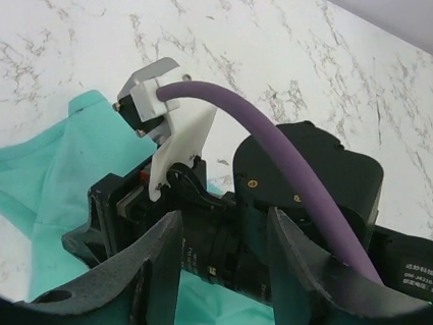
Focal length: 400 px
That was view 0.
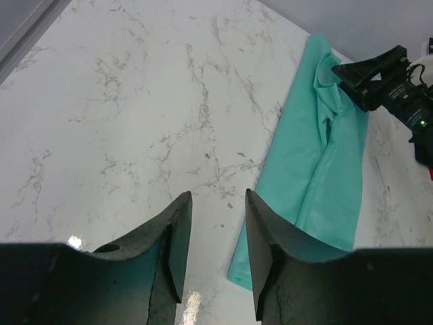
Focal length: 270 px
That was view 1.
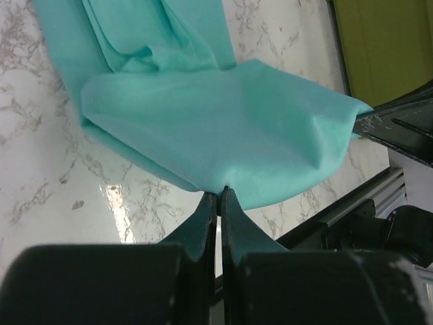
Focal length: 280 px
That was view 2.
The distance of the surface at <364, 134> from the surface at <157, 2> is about 25.1 cm.
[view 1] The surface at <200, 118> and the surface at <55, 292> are 41.8 cm apart.
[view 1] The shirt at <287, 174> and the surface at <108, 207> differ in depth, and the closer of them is the surface at <108, 207>.
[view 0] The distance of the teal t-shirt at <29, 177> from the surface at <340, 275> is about 35.6 cm.
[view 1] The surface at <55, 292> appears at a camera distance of 3.2 cm.
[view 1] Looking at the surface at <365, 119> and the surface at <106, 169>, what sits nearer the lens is the surface at <106, 169>.
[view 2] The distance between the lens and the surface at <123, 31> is 27.2 cm.
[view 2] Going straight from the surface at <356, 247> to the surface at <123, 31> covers 51.0 cm.
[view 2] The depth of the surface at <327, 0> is 51.2 cm.
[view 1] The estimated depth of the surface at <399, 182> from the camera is 59.2 cm.
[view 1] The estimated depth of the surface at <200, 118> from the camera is 44.0 cm.
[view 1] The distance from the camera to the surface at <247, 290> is 37.7 cm.
